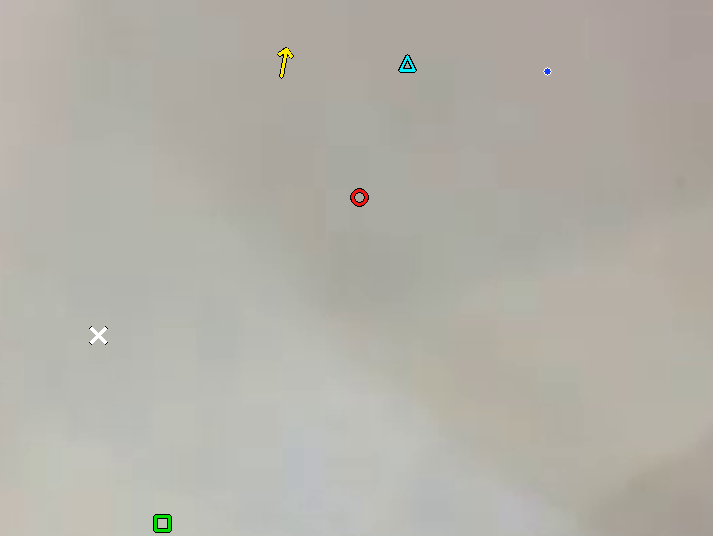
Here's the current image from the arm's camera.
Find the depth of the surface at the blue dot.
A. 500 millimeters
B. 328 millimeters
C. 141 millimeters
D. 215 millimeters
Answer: B. 328 millimeters
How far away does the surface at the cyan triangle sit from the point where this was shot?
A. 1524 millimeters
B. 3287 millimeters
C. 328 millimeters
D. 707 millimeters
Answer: C. 328 millimeters
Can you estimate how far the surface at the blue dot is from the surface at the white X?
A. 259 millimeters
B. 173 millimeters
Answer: B. 173 millimeters
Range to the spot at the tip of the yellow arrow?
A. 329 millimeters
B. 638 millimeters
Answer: A. 329 millimeters
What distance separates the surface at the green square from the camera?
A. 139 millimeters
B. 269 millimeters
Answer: B. 269 millimeters
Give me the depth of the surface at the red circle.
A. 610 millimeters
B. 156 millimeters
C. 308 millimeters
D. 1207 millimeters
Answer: C. 308 millimeters
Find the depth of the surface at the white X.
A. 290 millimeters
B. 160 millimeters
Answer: A. 290 millimeters
